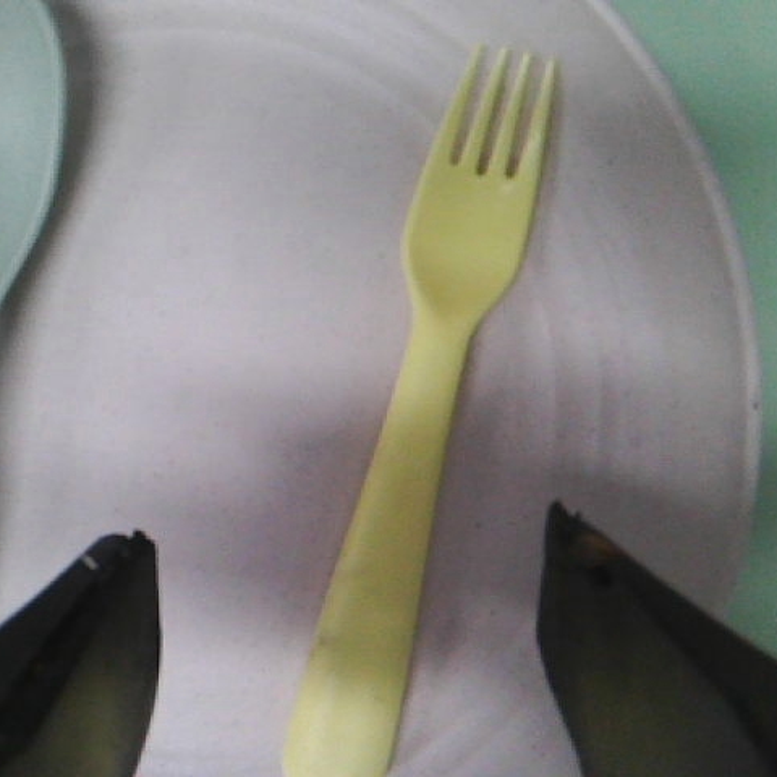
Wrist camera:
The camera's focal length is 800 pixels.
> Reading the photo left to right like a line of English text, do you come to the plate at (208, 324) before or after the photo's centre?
before
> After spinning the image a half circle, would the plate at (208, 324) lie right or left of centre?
right
